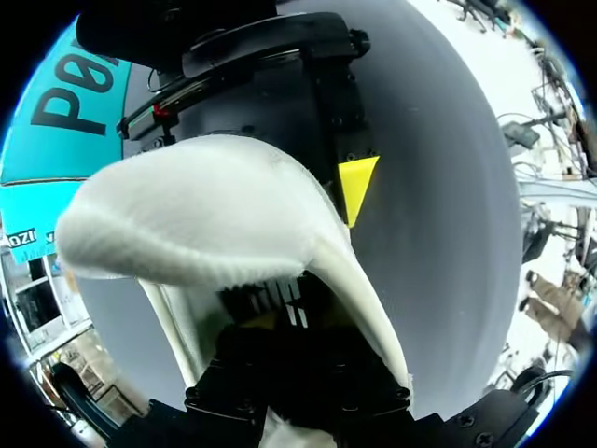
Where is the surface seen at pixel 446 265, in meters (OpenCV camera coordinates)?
(0.116, 0.029, 0.122)

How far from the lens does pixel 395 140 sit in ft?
0.378

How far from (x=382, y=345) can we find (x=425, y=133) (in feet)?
0.463

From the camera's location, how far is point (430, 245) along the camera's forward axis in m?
0.122

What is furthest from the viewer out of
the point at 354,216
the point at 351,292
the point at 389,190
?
the point at 389,190

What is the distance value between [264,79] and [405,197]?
0.135 meters

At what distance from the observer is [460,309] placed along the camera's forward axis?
125mm

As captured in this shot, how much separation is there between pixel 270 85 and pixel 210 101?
0.164 feet

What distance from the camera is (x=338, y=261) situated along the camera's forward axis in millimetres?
61

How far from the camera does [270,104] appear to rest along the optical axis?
119mm

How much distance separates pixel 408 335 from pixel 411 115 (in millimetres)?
177

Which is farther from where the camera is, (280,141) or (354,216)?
(280,141)

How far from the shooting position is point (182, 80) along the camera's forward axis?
2.54 inches

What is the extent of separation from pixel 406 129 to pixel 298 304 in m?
0.140

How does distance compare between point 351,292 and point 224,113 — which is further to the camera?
point 224,113

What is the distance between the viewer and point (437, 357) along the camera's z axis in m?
0.133

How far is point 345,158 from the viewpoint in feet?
0.264

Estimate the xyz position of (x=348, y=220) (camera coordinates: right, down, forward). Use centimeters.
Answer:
(2.5, -0.4, 9.7)

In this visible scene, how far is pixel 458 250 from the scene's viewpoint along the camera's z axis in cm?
12.0

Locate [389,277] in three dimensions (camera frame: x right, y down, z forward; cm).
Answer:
(6.4, 3.4, 12.7)

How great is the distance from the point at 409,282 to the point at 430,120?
0.412ft

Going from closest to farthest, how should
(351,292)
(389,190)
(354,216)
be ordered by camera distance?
(351,292) → (354,216) → (389,190)

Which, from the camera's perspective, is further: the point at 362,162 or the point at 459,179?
the point at 459,179
